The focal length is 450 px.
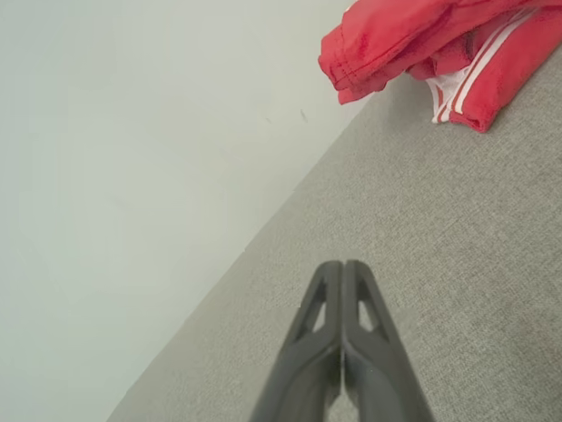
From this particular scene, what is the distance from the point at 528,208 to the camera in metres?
0.181

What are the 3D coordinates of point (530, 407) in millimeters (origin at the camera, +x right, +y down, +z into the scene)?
(87, 69, 141)

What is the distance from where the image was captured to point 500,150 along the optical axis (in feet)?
0.713

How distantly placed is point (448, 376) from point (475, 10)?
0.560 feet

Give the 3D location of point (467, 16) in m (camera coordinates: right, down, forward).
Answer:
(0.090, -0.095, 0.208)

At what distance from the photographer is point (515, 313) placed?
0.163 m

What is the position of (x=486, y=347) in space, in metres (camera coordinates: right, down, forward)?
(0.082, 0.055, 0.167)

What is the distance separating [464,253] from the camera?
20.3 cm

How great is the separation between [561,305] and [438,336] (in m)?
0.059

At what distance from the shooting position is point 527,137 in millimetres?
203

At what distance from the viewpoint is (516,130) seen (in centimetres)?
21.3

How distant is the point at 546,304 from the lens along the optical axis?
0.153 m

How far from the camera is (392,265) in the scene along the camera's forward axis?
0.816ft

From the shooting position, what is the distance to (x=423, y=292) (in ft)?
0.702
